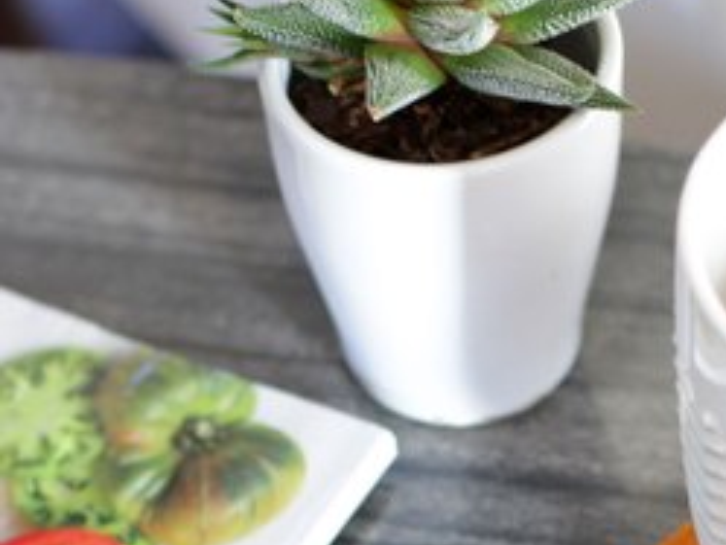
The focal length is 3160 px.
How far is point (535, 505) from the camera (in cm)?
69.1
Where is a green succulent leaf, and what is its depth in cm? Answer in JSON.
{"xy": [584, 4], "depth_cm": 63.6}
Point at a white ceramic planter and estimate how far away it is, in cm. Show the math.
Pixel: (453, 255)
Edge pixels: (298, 240), (593, 266)
Span in the image = sqrt((593 - 298)^2 + (266 - 240)^2) = 296 px
Physical span: about 6.2 cm
Distance = focal length * physical span / span in the image = 3160 * 6.2 / 296 = 66.2 cm
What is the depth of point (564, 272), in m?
0.680
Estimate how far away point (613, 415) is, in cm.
70.7
